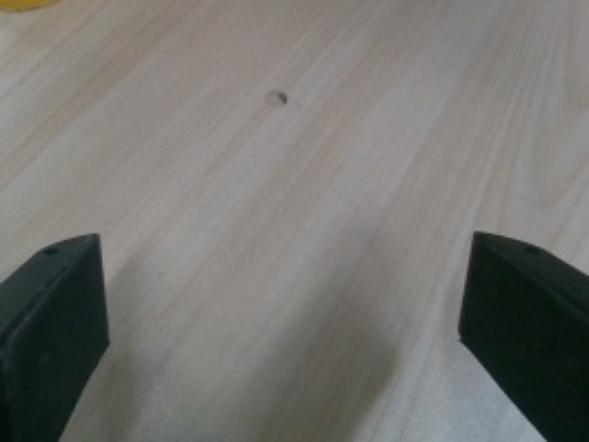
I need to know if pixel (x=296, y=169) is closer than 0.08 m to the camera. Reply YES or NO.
NO

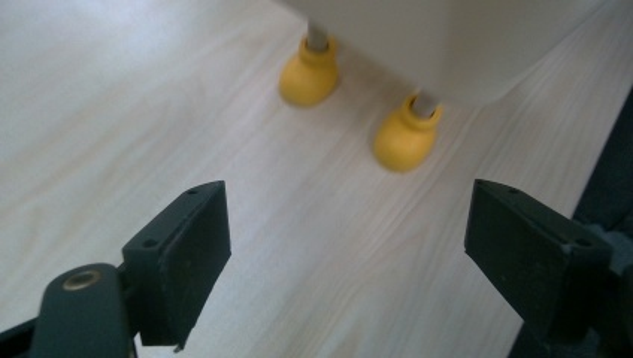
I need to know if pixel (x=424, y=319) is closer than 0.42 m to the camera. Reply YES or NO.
YES

